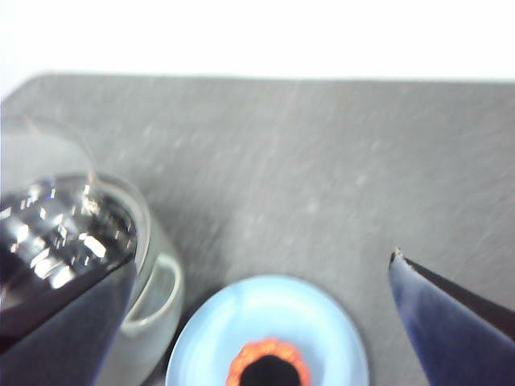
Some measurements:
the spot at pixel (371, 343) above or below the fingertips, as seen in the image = below
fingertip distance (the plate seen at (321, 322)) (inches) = 11.8
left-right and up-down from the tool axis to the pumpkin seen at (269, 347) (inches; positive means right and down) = [0.2, 7.4]
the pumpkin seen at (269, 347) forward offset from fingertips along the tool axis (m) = 0.150
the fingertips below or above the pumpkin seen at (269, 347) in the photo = above
